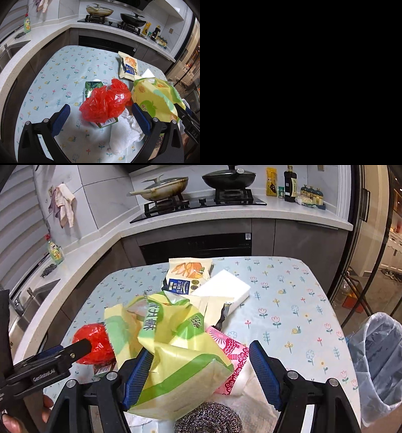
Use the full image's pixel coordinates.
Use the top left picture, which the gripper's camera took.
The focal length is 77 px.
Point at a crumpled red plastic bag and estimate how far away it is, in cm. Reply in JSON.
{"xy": [106, 101], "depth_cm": 11.5}
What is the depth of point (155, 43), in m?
0.707
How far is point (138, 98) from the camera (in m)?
0.167
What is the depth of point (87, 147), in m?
0.132
